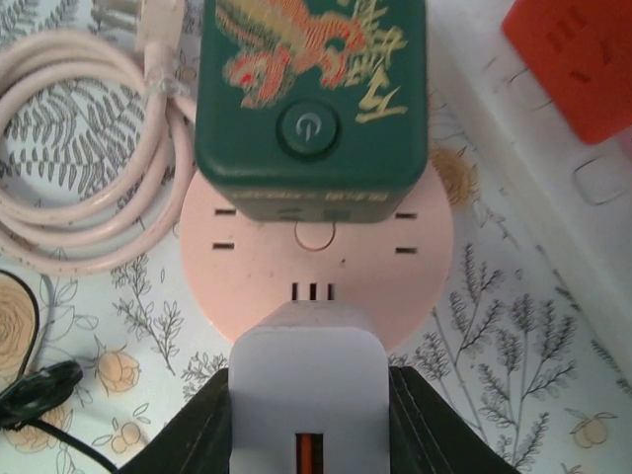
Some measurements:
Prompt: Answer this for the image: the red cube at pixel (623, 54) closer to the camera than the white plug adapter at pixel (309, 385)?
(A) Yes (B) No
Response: (B)

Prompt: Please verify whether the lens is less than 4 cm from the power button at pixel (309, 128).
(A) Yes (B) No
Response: (B)

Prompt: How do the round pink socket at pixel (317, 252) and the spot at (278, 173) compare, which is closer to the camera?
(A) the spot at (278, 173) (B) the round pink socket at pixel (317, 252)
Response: (A)

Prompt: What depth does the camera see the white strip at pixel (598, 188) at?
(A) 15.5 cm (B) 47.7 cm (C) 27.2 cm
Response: (A)

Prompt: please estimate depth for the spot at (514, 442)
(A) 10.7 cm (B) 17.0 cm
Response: (B)

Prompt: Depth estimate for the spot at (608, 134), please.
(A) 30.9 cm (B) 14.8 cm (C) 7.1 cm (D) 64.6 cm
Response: (B)

